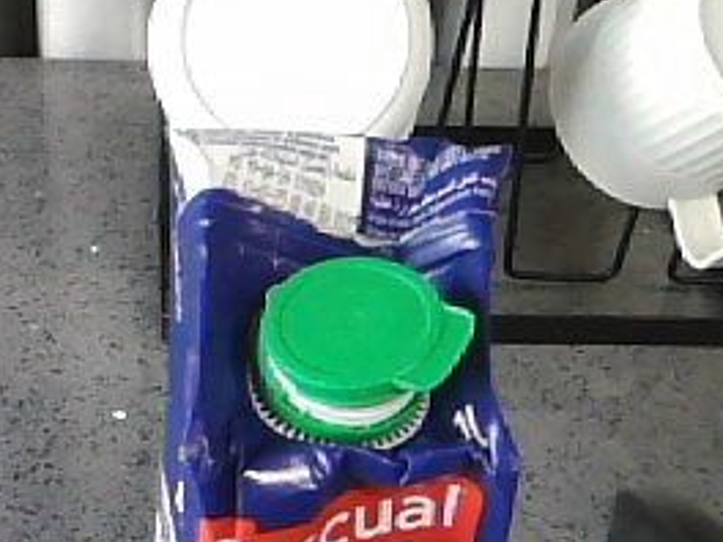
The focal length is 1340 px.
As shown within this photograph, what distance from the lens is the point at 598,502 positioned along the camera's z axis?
450mm

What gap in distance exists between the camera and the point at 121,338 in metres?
0.49

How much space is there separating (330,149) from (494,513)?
0.233ft

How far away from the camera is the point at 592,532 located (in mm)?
439

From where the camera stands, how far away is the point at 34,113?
0.59 m

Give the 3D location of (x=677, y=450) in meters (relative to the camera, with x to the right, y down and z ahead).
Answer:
(0.109, 0.062, 0.474)

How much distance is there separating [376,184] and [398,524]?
6.1 centimetres

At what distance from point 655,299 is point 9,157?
274 mm

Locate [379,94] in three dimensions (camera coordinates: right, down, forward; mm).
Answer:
(5, -52, 392)

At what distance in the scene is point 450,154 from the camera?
0.25m

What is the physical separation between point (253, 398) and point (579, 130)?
0.28 m

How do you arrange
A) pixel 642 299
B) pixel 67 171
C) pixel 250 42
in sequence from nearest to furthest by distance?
pixel 250 42 → pixel 642 299 → pixel 67 171

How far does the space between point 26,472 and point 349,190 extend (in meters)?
0.24

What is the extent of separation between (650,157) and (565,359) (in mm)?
90

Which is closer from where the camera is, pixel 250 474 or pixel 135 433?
pixel 250 474

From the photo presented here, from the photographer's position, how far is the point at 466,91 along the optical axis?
61.5cm

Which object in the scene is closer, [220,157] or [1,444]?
[220,157]

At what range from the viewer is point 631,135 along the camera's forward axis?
1.472 feet

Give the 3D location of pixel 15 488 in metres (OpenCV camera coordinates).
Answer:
(-0.112, 0.070, 0.430)

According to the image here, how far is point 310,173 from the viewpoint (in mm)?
241

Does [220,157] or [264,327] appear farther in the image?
[220,157]

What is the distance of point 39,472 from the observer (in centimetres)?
43.6

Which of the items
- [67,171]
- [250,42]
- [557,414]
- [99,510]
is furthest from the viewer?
[67,171]
